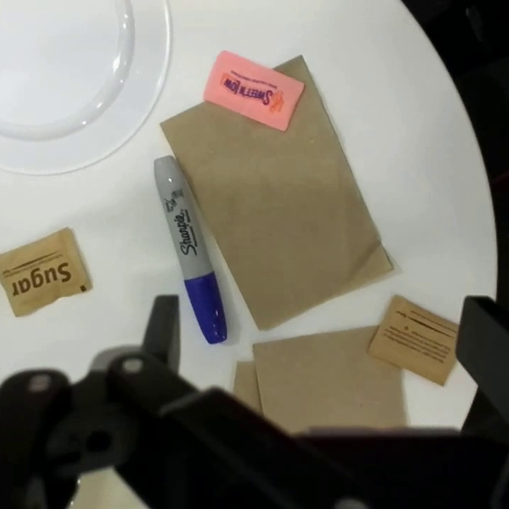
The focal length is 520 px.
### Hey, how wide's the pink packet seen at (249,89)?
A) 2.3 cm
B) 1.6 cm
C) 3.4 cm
C

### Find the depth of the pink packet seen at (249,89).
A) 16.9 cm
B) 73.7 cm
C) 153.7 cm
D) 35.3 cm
D

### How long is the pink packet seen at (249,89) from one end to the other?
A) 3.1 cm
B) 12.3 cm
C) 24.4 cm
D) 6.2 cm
D

